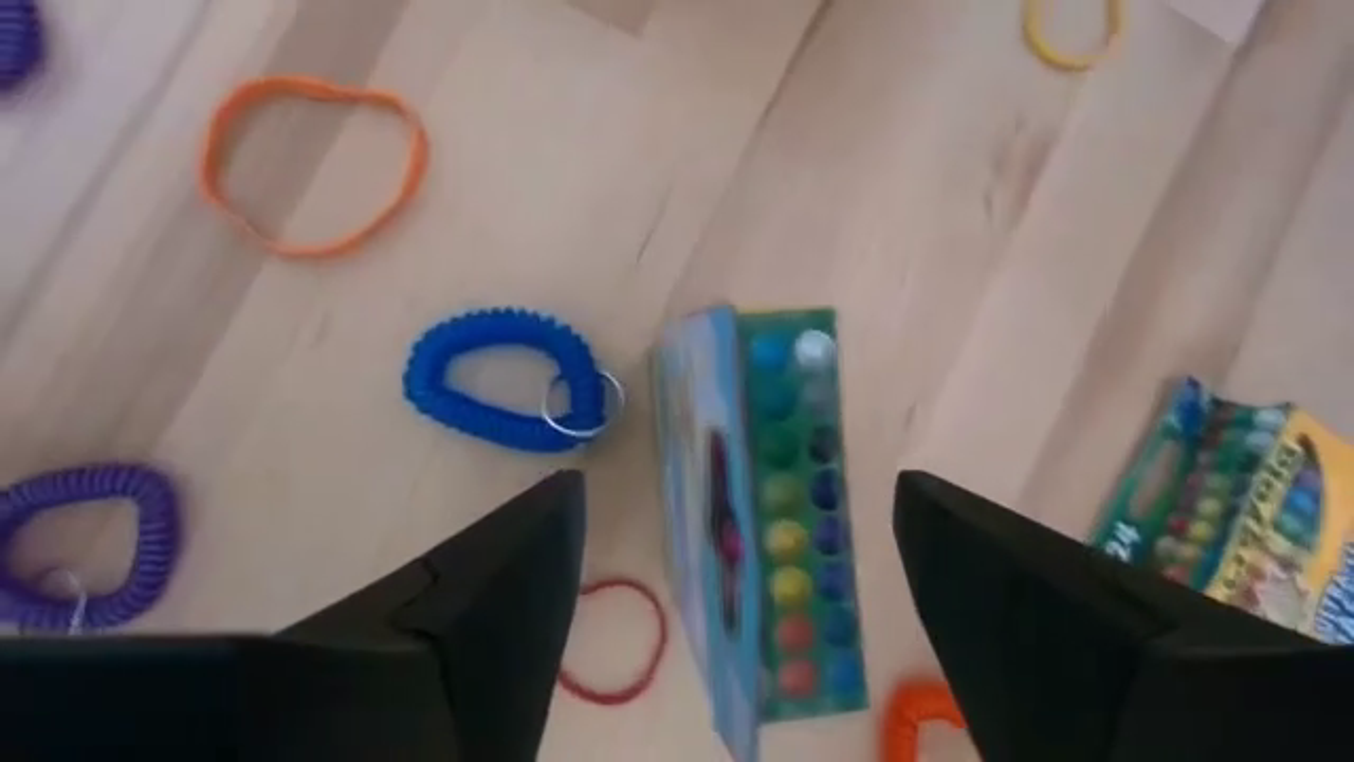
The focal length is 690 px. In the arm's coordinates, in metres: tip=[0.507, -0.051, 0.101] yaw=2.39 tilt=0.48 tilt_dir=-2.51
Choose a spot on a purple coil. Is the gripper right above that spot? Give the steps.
Purple coil: pixel (106, 479)
Going straight down, the gripper lands at: (745, 506)
Gap right in the picture: about -0.163 m
Gap up in the picture: about 0.003 m
Picture right, in the arm's axes = (cos(yaw), sin(yaw)) = (cos(2.39), sin(2.39)) = (-0.731, 0.683)
Picture up, in the arm's axes = (-sin(yaw), cos(yaw)) = (-0.683, -0.731)
Move = gap right * picture right + gap up * picture up = -0.163 * (-0.731, 0.683) + 0.003 * (-0.683, -0.731) = (0.117, -0.114) m
New position = tip + move = (0.507, -0.051) + (0.117, -0.114) = (0.624, -0.165) m
Distance to move = sqrt(0.117^2 + (-0.114)^2) = 0.163 m
Lined up (within 0.02 m)? 0.163 >= 0.02, so no
